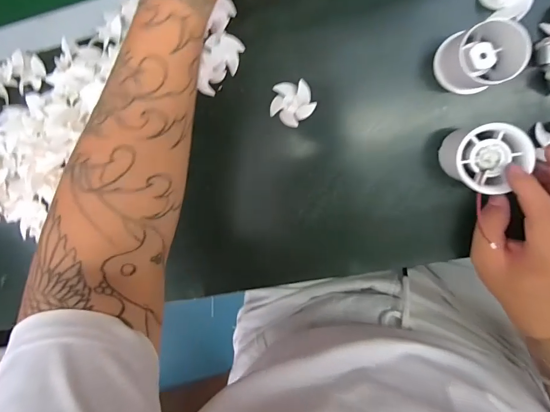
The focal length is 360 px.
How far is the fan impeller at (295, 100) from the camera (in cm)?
35.1
